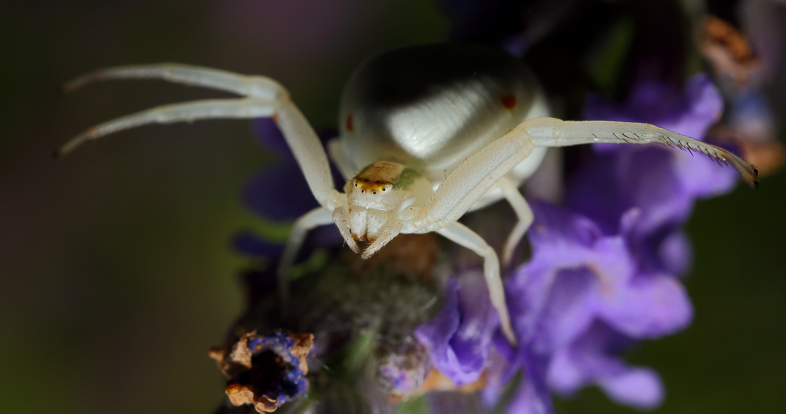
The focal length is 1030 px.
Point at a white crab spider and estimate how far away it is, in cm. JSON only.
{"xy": [407, 143], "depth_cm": 3.2}
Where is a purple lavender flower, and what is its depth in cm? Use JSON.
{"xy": [462, 329], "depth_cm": 3.4}
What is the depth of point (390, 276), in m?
0.036
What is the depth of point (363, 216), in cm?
3.2
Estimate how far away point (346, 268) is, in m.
0.036
